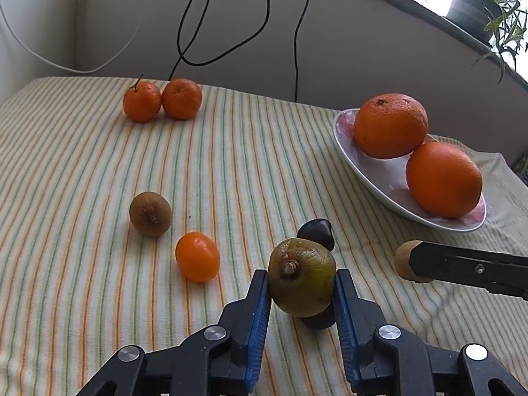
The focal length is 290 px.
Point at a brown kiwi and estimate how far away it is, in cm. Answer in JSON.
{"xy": [149, 208], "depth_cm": 14.6}
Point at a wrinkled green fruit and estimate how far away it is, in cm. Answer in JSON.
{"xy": [301, 267], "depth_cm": 10.6}
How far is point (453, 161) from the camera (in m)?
0.220
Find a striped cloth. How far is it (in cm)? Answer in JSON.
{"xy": [63, 269], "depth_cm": 11.6}
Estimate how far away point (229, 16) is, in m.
0.356
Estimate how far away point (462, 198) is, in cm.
21.7
